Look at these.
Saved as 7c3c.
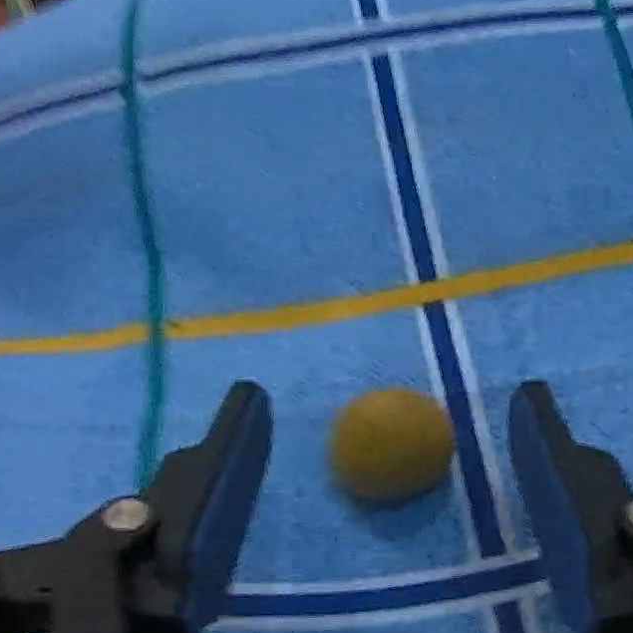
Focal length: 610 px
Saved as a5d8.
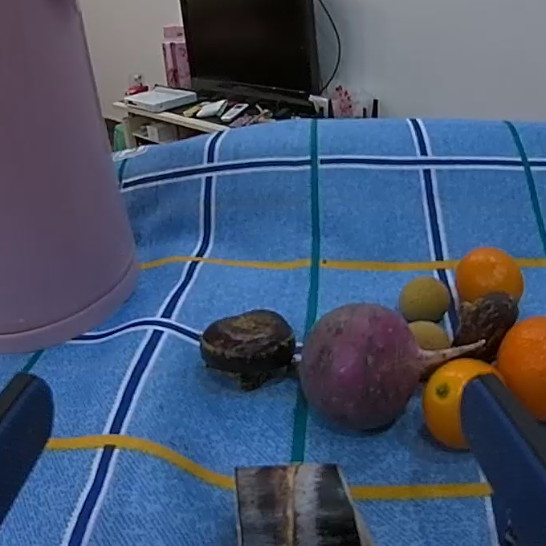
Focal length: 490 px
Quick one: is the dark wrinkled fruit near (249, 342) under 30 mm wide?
no

